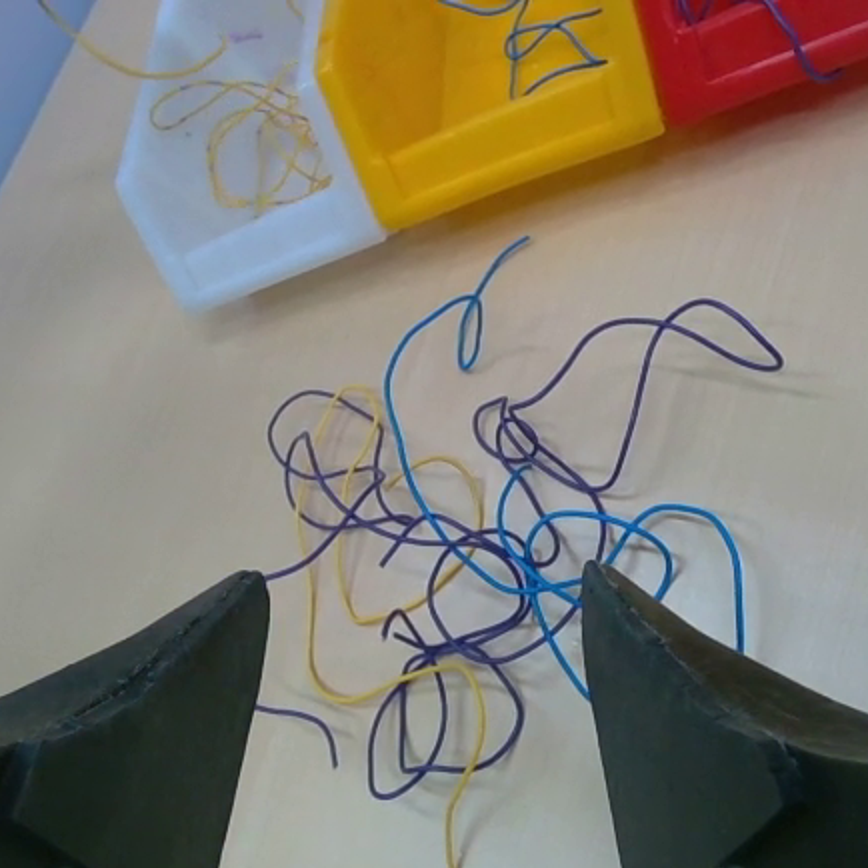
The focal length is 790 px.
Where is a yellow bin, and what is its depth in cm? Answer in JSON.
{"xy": [413, 71], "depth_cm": 36.3}
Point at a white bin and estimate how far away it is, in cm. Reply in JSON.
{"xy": [217, 255], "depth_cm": 36.9}
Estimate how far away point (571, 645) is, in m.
0.257
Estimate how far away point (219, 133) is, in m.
0.424
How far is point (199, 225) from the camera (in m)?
0.398
